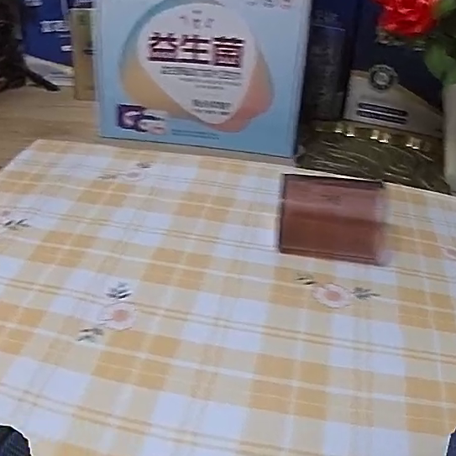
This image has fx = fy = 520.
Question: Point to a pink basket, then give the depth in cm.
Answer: Not in frame.

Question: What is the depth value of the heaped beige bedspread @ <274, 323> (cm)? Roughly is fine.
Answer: Can't see any heaped beige bedspread.

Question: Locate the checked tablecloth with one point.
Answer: <154, 376>

